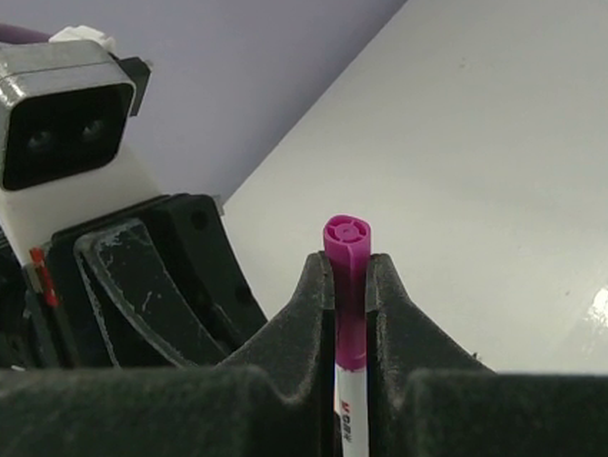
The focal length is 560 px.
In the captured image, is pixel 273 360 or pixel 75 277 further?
pixel 75 277

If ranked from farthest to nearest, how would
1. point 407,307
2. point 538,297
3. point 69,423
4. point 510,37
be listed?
point 510,37, point 538,297, point 407,307, point 69,423

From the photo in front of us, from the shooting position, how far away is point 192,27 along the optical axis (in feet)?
2.460

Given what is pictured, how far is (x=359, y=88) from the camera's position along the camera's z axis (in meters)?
0.760

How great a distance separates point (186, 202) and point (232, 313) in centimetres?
4.4

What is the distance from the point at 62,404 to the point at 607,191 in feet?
1.426

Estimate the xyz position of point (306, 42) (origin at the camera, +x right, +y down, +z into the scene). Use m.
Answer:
(0.005, -0.275, 0.823)

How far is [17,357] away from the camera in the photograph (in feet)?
0.835

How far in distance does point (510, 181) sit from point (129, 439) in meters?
0.476

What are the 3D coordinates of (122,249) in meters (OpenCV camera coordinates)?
(-0.060, 0.007, 0.193)

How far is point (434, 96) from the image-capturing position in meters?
0.625

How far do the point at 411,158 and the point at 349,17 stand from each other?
35.7 centimetres

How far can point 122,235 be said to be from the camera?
19.6cm

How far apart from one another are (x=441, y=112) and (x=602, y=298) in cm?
30.6

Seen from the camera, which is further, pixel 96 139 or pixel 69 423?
pixel 96 139

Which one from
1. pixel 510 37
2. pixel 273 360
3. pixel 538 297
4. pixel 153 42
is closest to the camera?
pixel 273 360

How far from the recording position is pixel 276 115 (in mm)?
840

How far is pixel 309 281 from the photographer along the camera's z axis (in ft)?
0.400

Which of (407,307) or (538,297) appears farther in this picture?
(538,297)

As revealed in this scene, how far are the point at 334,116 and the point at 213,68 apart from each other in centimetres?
17.9

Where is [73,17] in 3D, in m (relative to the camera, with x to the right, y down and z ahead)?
(-0.276, -0.253, 0.689)

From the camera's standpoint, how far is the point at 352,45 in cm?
85.5

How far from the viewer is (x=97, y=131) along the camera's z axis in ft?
0.631
